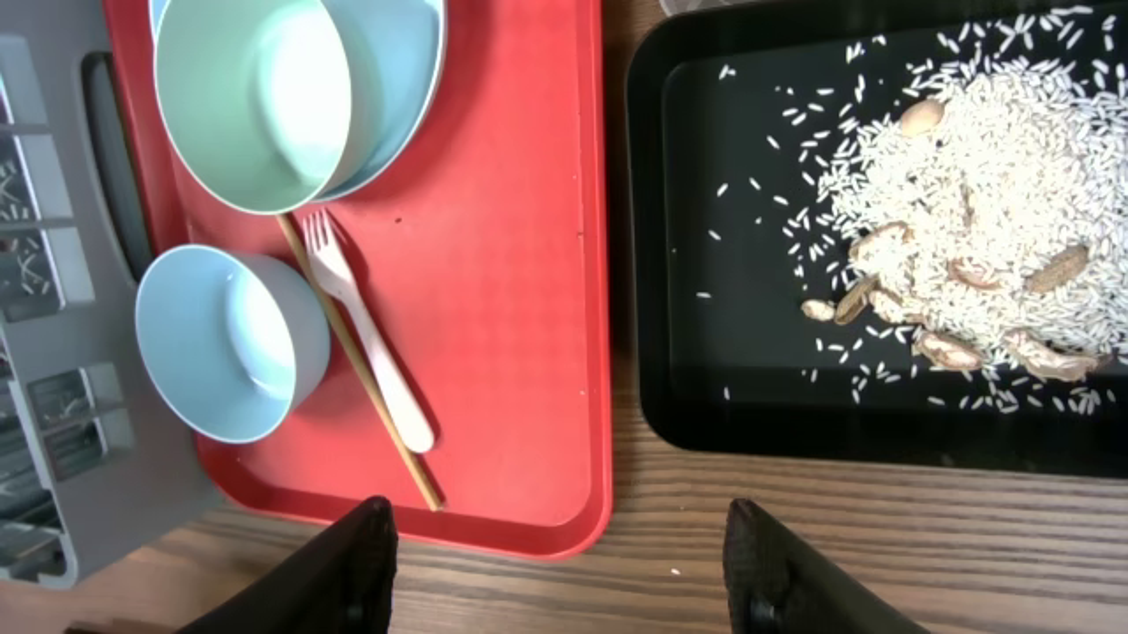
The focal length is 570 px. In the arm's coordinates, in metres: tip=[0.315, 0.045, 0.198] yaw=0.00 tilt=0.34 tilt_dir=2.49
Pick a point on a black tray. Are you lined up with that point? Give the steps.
Black tray: at (734, 398)
Spot straight below the gripper: (671, 298)
Offset right in the image: about 0.034 m
Offset up in the image: about -0.050 m
Image right, in the arm's axes = (cos(yaw), sin(yaw)) = (cos(0.00), sin(0.00)) = (1.000, 0.000)
Image up, in the arm's axes = (-sin(yaw), cos(yaw)) = (0.000, 1.000)
Move = offset right * image right + offset up * image up = 0.034 * (1.000, 0.000) + (-0.050) * (0.000, 1.000) = (0.034, -0.050) m
Goal = tip + move = (0.315, 0.045) + (0.034, -0.050) = (0.349, -0.005) m
Distance to move = sqrt(0.034^2 + (-0.050)^2) = 0.060 m
Lined up (within 0.02 m)? 0.060 >= 0.02, so no
